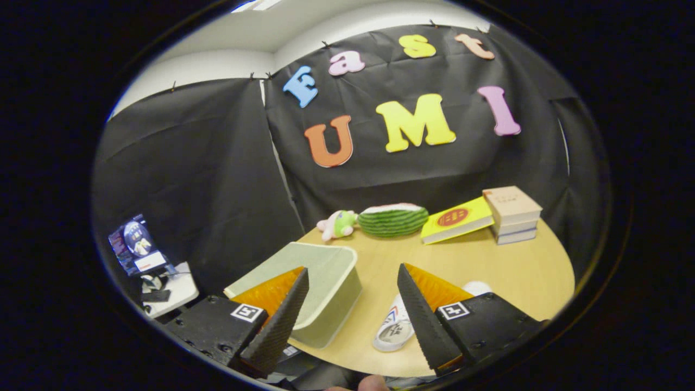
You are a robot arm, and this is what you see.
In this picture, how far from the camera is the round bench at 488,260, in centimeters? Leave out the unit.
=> 38.7
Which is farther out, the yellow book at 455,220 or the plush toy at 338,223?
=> plush toy
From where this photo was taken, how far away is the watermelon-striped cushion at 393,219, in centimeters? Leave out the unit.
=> 66.6
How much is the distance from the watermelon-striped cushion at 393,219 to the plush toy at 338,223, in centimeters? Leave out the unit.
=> 25.5
